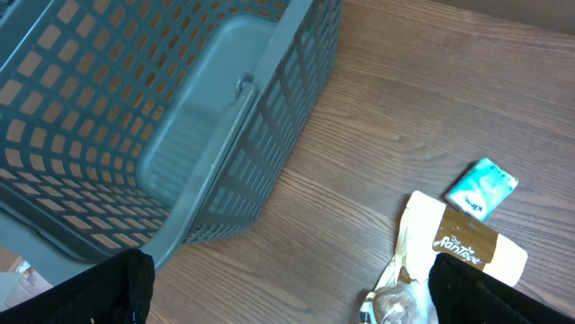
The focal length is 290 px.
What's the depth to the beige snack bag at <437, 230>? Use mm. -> 358 mm from the camera.
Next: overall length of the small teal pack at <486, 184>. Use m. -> About 0.075 m, I think.
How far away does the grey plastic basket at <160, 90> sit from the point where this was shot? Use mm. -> I'd estimate 473 mm.
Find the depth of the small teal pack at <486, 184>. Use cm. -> It's 37.7 cm away.
